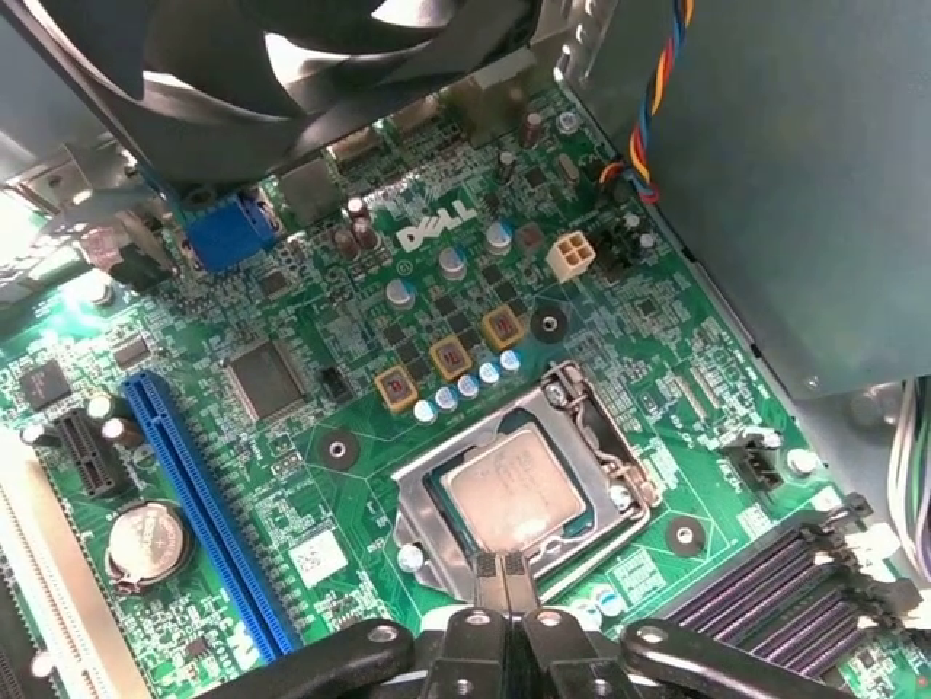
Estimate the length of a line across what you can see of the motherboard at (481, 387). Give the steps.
True size ≈ 20.2 cm
Edges: (87, 579), (700, 282)
Size in the image = √((700 - 87)² + (579 - 282)²) = 681 px
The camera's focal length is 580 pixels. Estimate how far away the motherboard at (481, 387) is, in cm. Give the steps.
Distance = focal length · true size / size in the image = 580 · 20.2 / 681 = 17.2 cm
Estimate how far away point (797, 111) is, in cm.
13.1
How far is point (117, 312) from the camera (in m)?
0.173
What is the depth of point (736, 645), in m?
0.161
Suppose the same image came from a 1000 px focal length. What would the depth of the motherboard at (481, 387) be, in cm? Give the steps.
Distance = focal length · true size / size in the image = 1000 · 20.2 / 681 = 29.7 cm
